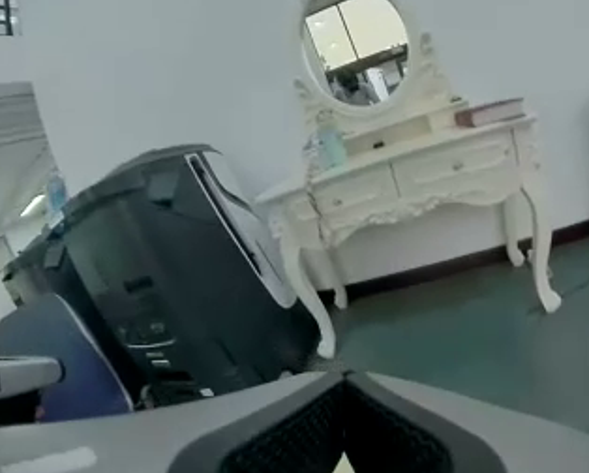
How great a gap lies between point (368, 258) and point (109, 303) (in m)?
1.15

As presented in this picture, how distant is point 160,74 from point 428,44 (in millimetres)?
1298

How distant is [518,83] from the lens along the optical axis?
2.870 ft

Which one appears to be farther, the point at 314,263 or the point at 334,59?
the point at 314,263

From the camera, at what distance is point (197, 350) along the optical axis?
0.88m

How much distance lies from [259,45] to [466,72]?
906mm

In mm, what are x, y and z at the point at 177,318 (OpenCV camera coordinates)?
(-363, 245, 848)

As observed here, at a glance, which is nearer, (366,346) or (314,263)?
(366,346)

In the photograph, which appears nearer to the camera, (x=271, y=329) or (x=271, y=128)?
(x=271, y=329)

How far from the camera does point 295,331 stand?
1.21 meters

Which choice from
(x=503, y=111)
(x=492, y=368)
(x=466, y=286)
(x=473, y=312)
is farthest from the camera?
(x=466, y=286)

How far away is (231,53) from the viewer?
119.7cm

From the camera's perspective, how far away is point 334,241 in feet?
3.16

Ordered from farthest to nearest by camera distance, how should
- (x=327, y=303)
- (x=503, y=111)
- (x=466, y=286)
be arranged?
(x=327, y=303) > (x=466, y=286) > (x=503, y=111)

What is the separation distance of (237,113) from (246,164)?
24.4 cm

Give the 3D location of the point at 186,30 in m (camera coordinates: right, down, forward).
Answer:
(-0.565, -0.989, 1.212)

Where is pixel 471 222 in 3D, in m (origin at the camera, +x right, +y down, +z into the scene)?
(0.853, -0.071, 1.196)

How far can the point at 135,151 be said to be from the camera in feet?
5.09

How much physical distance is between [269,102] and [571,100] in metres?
1.39

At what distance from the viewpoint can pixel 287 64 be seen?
114.8 cm

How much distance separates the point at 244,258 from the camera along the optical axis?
109.4cm

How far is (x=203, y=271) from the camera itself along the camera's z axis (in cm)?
90.8

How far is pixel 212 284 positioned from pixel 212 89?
93.7 centimetres
